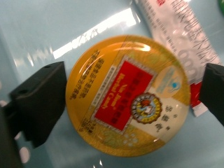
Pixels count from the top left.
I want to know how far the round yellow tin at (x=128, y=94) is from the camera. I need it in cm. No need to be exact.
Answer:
8
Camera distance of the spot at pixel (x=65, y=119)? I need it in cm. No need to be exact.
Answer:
11
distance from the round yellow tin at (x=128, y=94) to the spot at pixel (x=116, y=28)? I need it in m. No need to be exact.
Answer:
0.05
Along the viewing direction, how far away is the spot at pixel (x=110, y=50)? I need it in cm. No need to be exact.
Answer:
8
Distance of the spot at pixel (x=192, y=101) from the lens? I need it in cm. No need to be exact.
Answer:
10
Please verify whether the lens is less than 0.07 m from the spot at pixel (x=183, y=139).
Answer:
No
